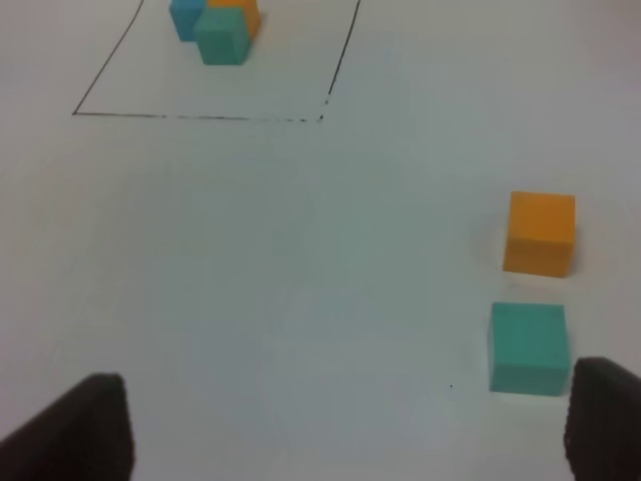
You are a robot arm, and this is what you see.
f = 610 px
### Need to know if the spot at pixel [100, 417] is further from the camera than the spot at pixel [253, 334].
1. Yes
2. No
2. No

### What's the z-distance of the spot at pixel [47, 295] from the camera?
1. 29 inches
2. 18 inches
2. 18 inches

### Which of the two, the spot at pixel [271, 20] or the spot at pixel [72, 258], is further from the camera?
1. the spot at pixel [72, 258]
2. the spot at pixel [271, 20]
2. the spot at pixel [271, 20]

